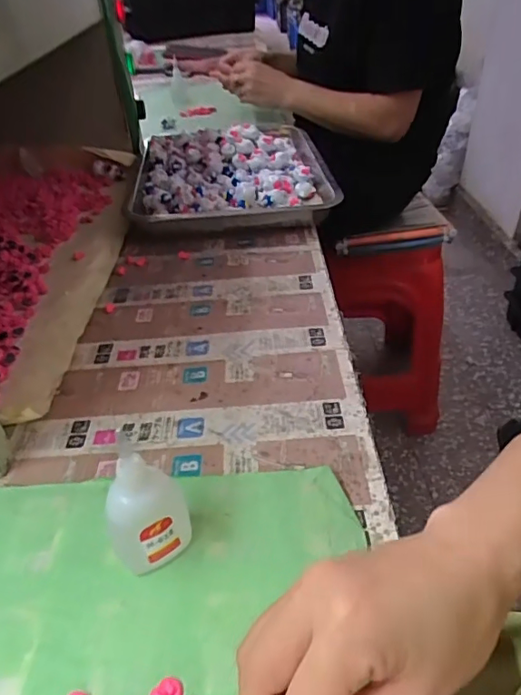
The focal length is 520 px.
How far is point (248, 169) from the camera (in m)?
0.69
